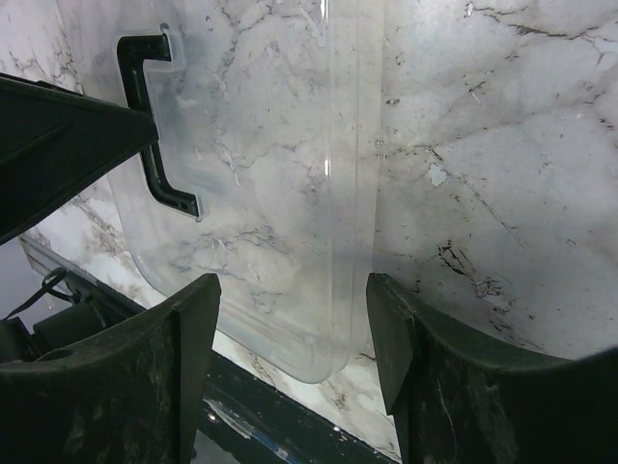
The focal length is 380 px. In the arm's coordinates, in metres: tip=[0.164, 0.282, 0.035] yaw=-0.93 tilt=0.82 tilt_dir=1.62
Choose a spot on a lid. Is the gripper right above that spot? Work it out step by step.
Lid: at (254, 193)
Spot straight below the gripper: (328, 258)
Offset right in the image ≈ -0.044 m
Offset up in the image ≈ 0.020 m
Image right, in the arm's axes = (cos(yaw), sin(yaw)) = (cos(-0.93), sin(-0.93)) = (0.598, -0.802)
Image up, in the arm's axes = (-sin(yaw), cos(yaw)) = (0.802, 0.598)
Move = offset right × image right + offset up × image up = -0.044 × (0.598, -0.802) + 0.020 × (0.802, 0.598) = (-0.010, 0.047) m
New position = tip + move = (0.164, 0.282) + (-0.010, 0.047) = (0.154, 0.329) m
Length of the move = √((-0.010)² + 0.047²) = 0.048 m
Lined up (within 0.02 m)? 0.048 ≥ 0.02, so no
